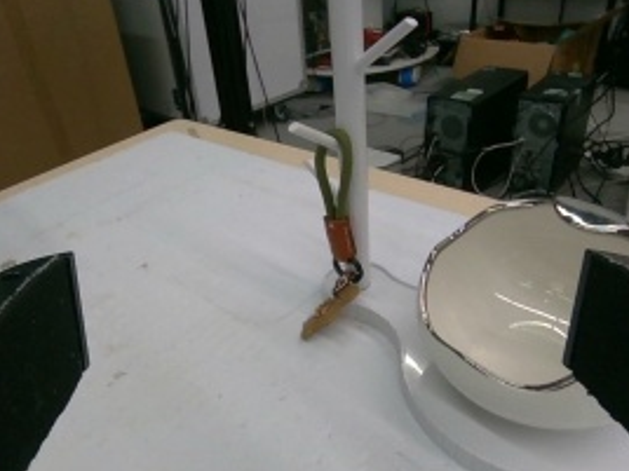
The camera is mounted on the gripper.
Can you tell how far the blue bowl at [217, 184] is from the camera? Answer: not in the image
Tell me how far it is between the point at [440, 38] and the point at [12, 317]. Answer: 3.71 m
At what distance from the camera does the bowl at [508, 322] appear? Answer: 0.32 m
